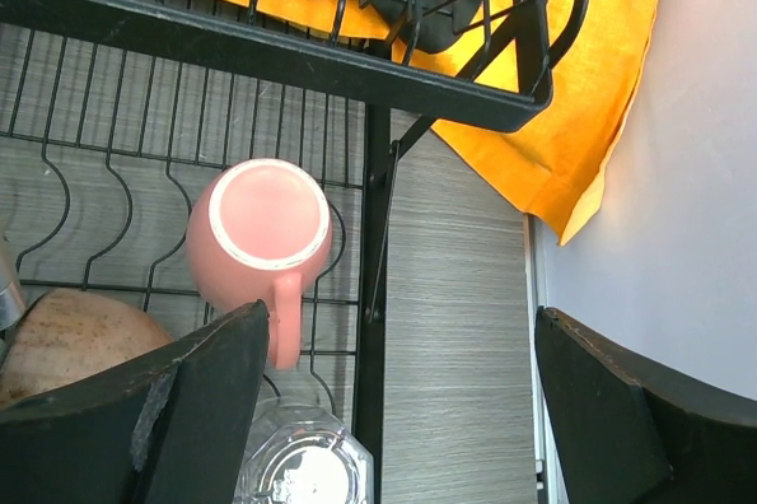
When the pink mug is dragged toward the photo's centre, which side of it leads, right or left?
right
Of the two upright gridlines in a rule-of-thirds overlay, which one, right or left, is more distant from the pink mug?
right
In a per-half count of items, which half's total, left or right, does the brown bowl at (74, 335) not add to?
right
